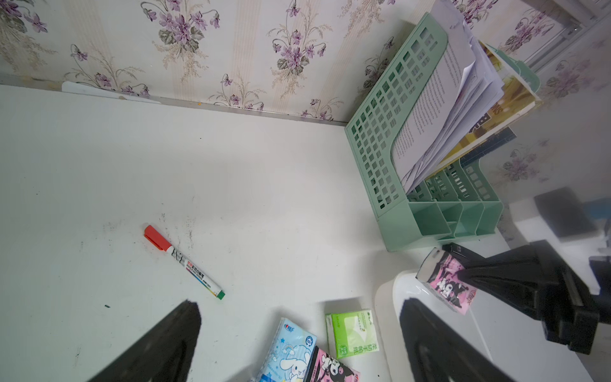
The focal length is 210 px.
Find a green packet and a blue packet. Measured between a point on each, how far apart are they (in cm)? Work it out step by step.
Green packet: at (351, 329), depth: about 32.2 cm
Blue packet: at (287, 361), depth: about 27.5 cm
Gap in the image plane: about 9.3 cm
Depth gap = 32.2 - 27.5 = 4.7 cm
Straight-line distance = sqrt(gap in the image plane^2 + depth gap^2) = sqrt(9.3^2 + 4.7^2) = 10.4 cm
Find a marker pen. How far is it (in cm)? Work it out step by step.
Pixel: (153, 236)
Opposite edges: (145, 229), (223, 297)
Apparent size = sqrt((223 - 145)^2 + (297 - 229)^2) = 103 px
Real size: about 14.2 cm
Depth = focal length * real size / apparent size = 210 * 14.2 / 103 = 29.0 cm
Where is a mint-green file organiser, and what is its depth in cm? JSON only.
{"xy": [452, 207], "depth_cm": 47.3}
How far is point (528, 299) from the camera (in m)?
0.236
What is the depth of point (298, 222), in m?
0.406
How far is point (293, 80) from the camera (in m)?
0.498
